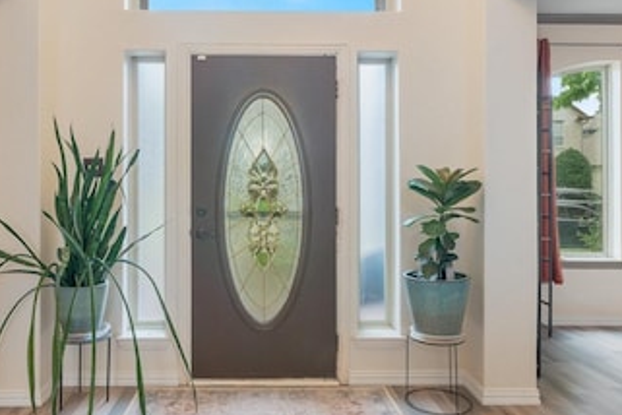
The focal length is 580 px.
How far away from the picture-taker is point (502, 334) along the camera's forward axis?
11.1 ft

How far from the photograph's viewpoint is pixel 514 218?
3.37 metres

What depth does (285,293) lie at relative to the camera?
11.6ft

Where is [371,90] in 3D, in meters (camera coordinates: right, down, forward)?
(0.38, -0.75, 3.66)

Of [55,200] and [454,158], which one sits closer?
[55,200]

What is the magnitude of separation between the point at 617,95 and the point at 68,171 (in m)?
4.46

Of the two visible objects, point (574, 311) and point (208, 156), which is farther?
point (574, 311)

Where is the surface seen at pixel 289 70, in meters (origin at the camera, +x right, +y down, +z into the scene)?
(-0.14, -0.84, 3.47)

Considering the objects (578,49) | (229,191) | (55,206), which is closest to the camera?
(55,206)

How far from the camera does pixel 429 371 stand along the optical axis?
3.60m

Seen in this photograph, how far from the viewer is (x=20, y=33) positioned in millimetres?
3061

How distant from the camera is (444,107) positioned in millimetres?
3525

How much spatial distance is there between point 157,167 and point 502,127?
2.07 meters

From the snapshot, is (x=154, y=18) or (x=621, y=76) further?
(x=621, y=76)

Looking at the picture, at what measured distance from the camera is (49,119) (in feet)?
10.6

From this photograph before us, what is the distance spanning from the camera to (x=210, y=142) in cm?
347

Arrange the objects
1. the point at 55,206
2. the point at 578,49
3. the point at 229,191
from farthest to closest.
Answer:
the point at 578,49 > the point at 229,191 > the point at 55,206

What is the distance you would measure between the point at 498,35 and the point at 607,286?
9.26 feet

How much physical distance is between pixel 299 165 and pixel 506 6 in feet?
4.89

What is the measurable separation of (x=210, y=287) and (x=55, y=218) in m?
0.99

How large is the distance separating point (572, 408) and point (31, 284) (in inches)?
121

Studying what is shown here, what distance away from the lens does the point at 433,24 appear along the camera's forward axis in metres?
3.48

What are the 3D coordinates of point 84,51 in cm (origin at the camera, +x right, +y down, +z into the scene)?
(-136, -94, 331)
